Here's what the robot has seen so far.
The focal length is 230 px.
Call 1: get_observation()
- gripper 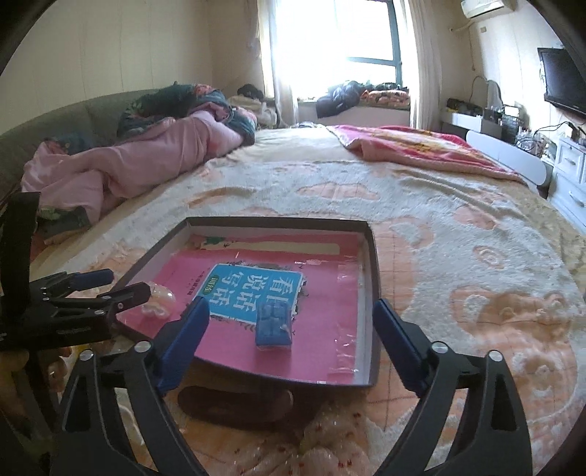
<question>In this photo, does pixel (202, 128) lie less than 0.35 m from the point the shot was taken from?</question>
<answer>No</answer>
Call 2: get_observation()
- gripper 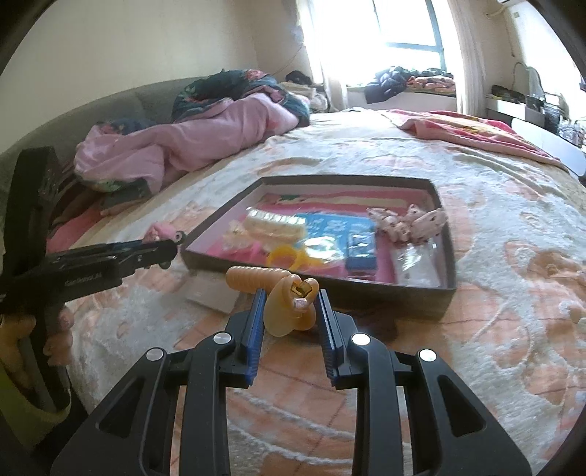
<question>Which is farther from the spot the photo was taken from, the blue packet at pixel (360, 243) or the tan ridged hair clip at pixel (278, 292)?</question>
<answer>blue packet</answer>
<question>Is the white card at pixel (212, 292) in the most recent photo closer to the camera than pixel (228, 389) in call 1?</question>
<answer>No</answer>
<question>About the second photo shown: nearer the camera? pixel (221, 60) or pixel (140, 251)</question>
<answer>pixel (140, 251)</answer>
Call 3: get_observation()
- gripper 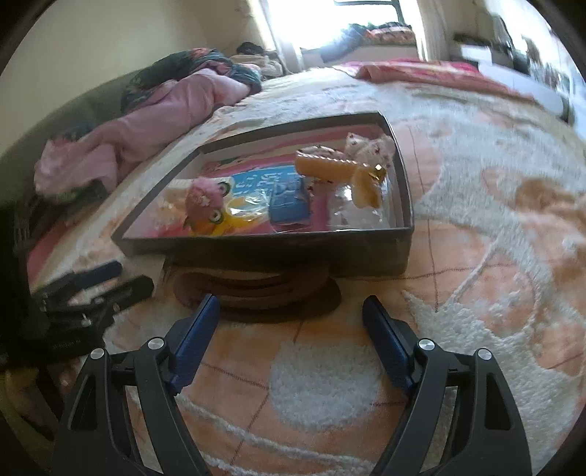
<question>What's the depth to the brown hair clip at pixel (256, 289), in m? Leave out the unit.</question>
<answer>0.140</answer>
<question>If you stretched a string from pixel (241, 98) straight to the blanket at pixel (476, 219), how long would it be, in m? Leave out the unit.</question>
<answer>1.088</answer>
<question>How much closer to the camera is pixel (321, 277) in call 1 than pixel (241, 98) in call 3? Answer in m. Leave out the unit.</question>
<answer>0.639</answer>
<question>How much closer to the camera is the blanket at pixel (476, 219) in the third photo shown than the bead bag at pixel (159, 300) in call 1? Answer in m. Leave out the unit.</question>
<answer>0.085</answer>
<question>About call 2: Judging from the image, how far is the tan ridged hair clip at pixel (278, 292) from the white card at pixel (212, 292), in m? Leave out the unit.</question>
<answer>0.129</answer>
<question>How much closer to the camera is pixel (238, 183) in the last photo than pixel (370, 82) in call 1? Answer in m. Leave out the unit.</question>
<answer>2.046</answer>
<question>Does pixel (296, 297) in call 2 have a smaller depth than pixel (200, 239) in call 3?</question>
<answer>Yes</answer>
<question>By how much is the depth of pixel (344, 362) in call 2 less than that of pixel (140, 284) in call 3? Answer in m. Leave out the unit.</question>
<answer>0.067</answer>
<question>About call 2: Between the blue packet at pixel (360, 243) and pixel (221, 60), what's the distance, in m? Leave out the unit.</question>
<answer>2.566</answer>
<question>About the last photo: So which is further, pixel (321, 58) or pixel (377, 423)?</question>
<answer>pixel (321, 58)</answer>
